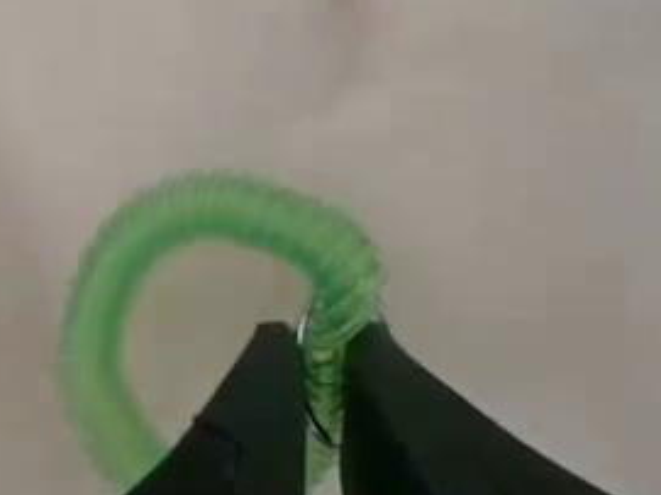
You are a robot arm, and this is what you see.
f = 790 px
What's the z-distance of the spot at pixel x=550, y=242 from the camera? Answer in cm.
14.8 cm
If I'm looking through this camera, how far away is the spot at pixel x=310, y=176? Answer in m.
0.148 m
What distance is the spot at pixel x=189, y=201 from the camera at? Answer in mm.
148 mm
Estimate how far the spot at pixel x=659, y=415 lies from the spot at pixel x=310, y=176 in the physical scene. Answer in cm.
7.6 cm
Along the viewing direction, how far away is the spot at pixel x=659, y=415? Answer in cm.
14.9 cm
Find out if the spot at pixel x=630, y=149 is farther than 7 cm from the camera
yes
